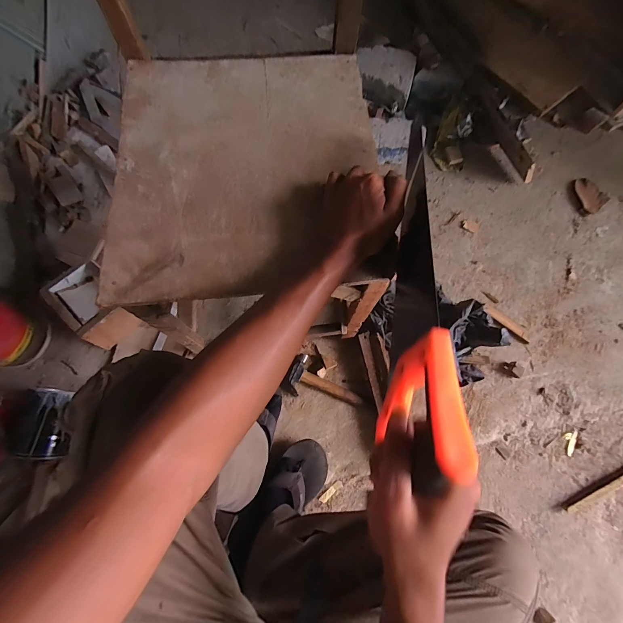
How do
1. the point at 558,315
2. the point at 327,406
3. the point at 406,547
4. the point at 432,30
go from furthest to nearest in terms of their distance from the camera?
1. the point at 432,30
2. the point at 558,315
3. the point at 327,406
4. the point at 406,547

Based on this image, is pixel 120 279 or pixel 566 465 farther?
pixel 566 465

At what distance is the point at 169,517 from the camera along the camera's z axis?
18.7 centimetres

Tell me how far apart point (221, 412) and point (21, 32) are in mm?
1593

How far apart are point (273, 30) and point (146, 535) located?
4.898 ft

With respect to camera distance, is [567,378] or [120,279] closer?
[120,279]

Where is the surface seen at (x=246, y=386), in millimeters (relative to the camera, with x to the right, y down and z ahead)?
(-49, 56, 238)

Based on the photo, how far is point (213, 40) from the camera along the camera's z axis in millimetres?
1139

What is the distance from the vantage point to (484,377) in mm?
769

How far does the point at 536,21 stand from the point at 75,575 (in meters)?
1.649

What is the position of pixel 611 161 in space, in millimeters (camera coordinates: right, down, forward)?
(900, -451, 953)

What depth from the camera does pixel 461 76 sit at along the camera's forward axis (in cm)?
96.3

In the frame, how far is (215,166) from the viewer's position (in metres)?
0.407

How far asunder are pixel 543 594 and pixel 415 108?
129.4 cm

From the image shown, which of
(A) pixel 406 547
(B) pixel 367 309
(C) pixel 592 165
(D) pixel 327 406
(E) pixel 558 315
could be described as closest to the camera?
(A) pixel 406 547

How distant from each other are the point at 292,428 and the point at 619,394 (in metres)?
0.796

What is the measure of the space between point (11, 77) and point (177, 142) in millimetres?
1003

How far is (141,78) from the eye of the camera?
1.497ft

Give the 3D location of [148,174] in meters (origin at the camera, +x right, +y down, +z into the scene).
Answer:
(-0.209, -0.175, 0.406)

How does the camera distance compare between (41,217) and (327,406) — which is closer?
(327,406)

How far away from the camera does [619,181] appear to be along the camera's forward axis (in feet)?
3.077

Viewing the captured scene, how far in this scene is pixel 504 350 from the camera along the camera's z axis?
0.779m

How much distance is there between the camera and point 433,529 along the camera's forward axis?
0.208 m
